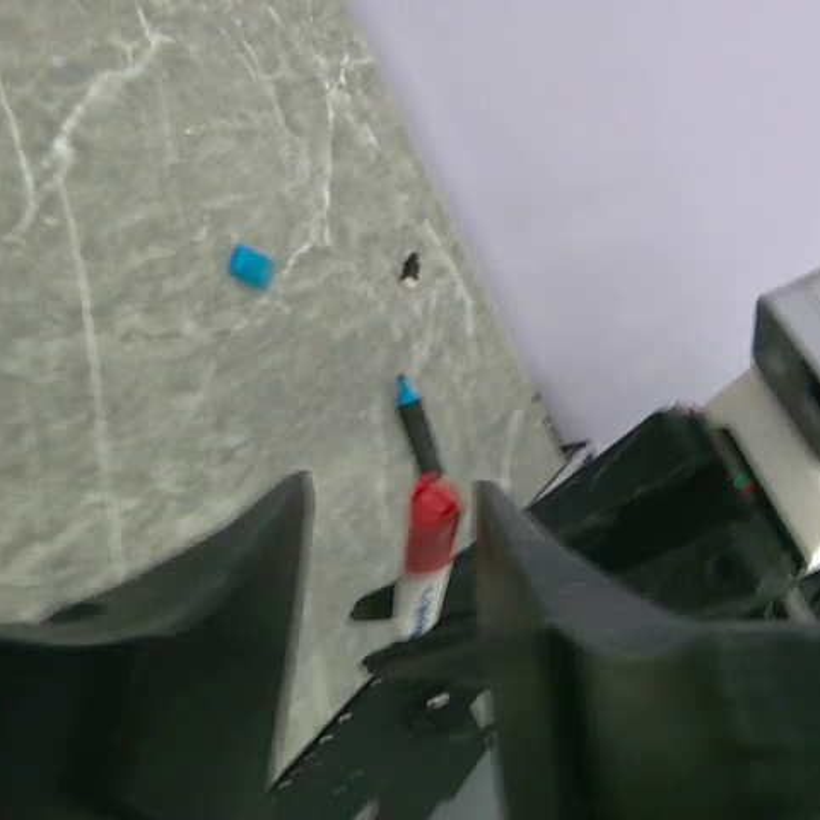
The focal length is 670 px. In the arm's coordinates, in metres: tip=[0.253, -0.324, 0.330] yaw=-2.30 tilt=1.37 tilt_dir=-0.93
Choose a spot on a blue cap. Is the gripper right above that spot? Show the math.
Blue cap: at (253, 263)
Where the gripper would land: (5, 608)
Error right in the picture ≈ 0.105 m
Error up in the picture ≈ 0.265 m
Picture right, in the arm's axes = (cos(yaw), sin(yaw)) = (cos(-2.30), sin(-2.30)) = (-0.666, -0.746)
Picture up, in the arm's axes = (-sin(yaw), cos(yaw)) = (0.746, -0.666)
Move = error right × picture right + error up × picture up = 0.105 × (-0.666, -0.746) + 0.265 × (0.746, -0.666) = (0.128, -0.255) m
Target = tip + move = (0.253, -0.324) + (0.128, -0.255) = (0.381, -0.579) m
Distance to move = √(0.128² + (-0.255)²) = 0.285 m
Lined up (within 0.02 m)? 0.285 ≥ 0.02, so no
